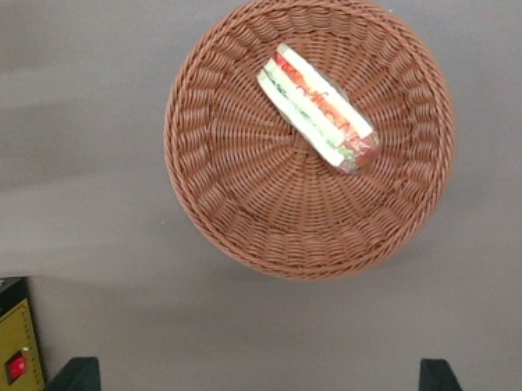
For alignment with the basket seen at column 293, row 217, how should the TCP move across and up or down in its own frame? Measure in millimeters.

2 mm right / 47 mm down

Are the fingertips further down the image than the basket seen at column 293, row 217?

yes

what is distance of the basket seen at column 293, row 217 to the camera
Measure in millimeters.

about 603 mm

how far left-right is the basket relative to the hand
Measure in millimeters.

2 mm right

